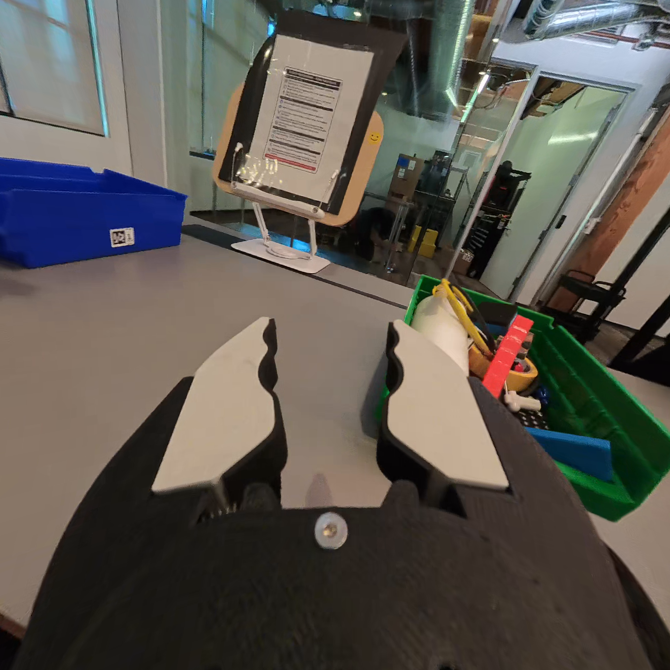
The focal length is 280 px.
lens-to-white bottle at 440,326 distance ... 33 cm
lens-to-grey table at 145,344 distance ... 31 cm
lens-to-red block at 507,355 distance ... 33 cm
